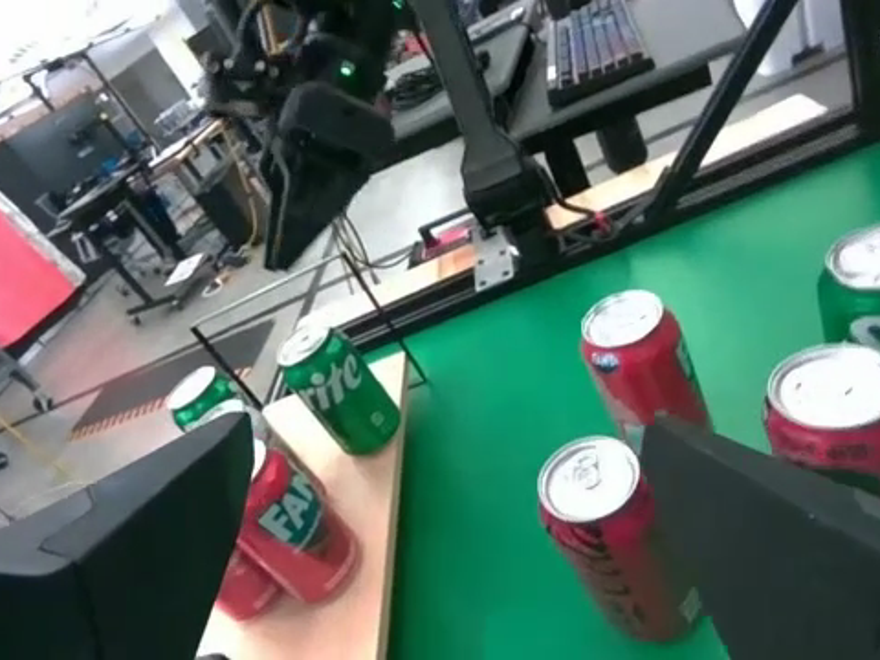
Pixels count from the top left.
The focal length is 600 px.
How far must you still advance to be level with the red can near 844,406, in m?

0.148

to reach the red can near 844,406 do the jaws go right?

yes

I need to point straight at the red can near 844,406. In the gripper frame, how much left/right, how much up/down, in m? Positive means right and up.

0.196, -0.068

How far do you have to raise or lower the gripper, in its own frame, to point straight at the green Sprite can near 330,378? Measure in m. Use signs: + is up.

-0.147

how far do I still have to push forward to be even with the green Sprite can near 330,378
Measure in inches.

14.0

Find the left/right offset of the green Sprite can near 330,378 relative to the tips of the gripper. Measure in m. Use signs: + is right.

-0.065

